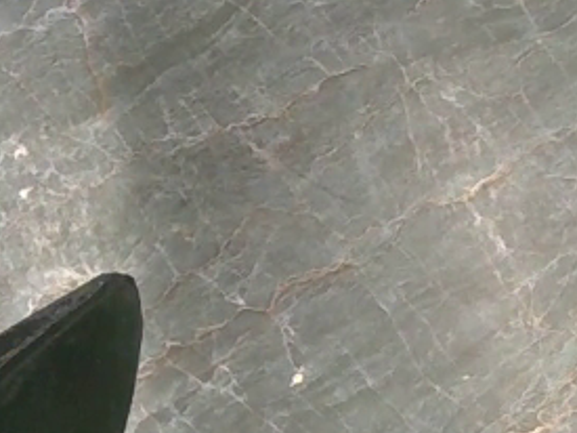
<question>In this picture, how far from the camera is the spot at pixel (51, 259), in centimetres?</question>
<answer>Approx. 29.0 centimetres</answer>
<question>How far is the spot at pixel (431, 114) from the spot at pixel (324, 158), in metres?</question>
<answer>Approx. 0.038 metres</answer>
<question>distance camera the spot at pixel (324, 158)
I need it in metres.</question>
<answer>Approx. 0.293 metres</answer>
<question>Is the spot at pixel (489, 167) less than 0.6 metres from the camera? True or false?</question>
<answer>True</answer>
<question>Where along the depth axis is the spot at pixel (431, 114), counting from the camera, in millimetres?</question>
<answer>Approx. 294 millimetres</answer>
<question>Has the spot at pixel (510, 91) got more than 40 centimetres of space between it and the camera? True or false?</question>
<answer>False</answer>
